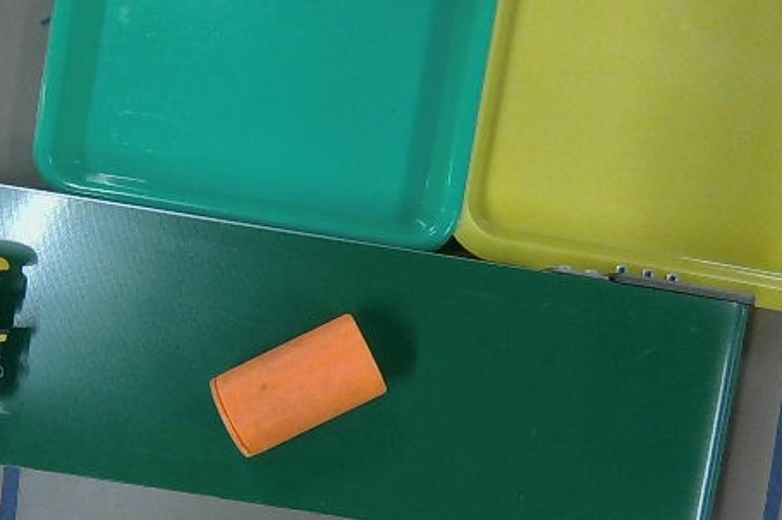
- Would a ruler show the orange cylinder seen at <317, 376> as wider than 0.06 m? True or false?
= false
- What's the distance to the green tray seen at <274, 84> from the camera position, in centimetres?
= 48.4
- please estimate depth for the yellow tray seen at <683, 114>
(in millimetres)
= 491
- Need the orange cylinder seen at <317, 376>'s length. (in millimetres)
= 80
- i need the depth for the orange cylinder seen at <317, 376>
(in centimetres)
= 39.6
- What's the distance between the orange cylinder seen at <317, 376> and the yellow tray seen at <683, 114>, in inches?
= 11.4
